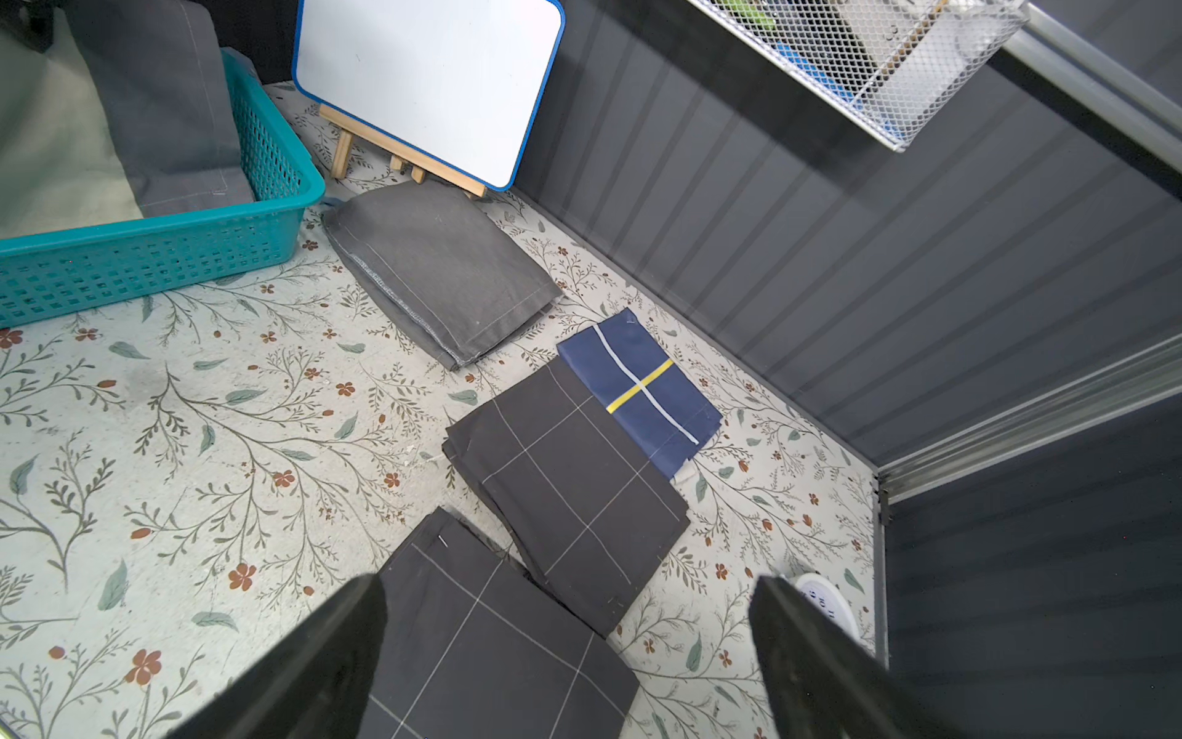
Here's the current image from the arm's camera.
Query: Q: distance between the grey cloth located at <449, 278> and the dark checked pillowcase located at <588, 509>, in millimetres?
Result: Approximately 301 mm
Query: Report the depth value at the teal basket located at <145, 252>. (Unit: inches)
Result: Approximately 14.1 in
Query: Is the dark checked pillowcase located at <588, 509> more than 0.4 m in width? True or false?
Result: False
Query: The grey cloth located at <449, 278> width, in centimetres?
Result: Approximately 18.1 cm
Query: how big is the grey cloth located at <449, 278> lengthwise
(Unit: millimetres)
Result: Approximately 259 mm
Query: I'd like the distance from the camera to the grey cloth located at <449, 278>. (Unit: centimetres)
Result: Approximately 50.8 cm
